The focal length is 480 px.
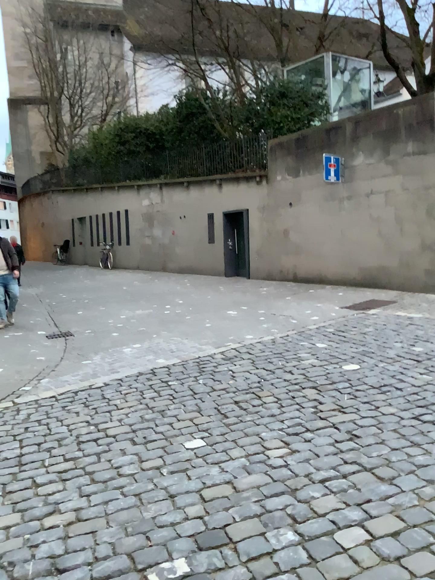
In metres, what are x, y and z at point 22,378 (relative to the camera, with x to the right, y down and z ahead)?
(-1.97, 0.96, 4.88)

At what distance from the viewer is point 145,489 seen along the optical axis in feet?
8.33

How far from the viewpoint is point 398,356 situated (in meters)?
4.65

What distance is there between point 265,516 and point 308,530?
0.69ft

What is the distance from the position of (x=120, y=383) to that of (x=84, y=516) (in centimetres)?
223

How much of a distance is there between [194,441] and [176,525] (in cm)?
95

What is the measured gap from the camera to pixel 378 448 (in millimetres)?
2758

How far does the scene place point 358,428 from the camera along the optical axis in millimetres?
3076

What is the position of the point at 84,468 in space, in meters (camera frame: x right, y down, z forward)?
(-0.79, 1.10, 2.85)

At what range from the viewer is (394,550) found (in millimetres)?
1879

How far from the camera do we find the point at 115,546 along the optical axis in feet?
6.77

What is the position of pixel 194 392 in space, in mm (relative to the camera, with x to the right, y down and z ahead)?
(-187, 933, 4137)

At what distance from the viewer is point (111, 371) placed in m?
4.85

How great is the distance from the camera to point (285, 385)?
410 cm

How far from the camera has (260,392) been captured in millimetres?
3996

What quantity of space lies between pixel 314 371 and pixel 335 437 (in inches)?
56.8
